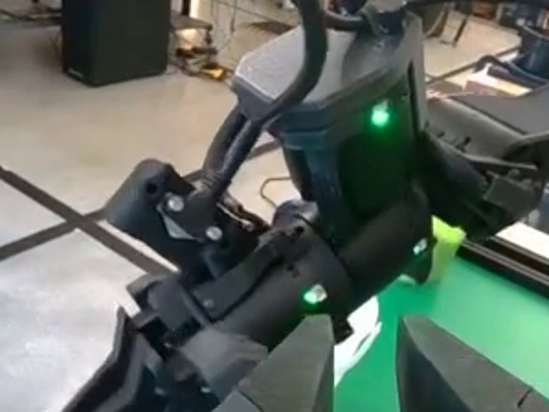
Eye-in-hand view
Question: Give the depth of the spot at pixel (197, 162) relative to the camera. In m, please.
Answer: I'd say 2.901 m.

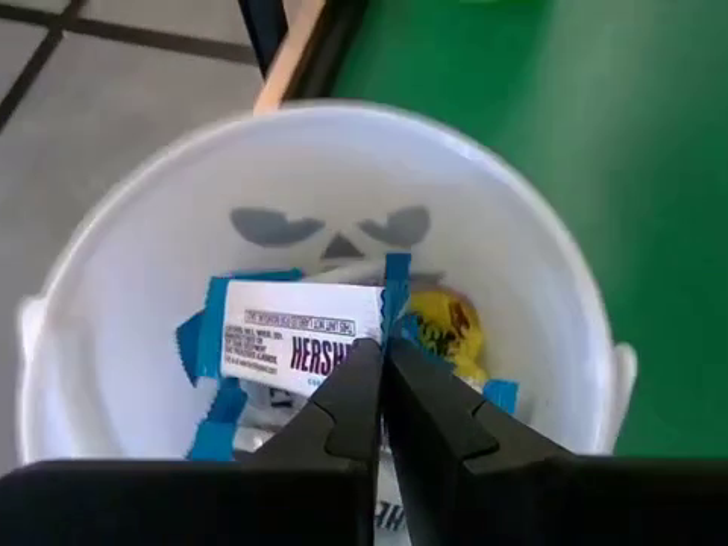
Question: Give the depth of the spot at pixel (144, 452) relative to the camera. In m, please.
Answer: I'd say 0.149 m.

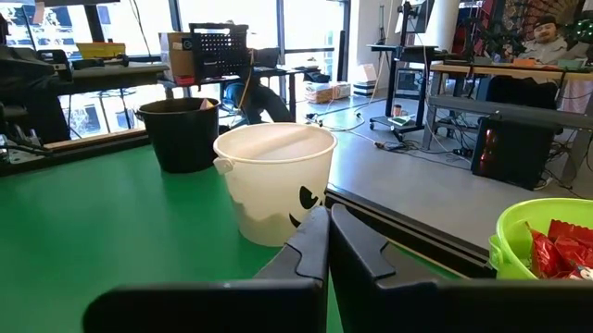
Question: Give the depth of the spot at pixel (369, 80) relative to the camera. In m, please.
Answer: I'd say 5.472 m.

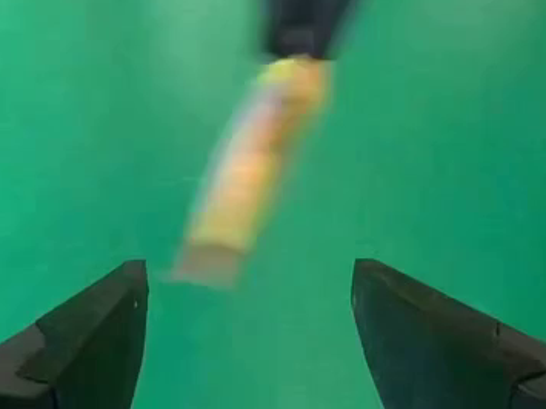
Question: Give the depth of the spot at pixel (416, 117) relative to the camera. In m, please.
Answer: I'd say 0.340 m.

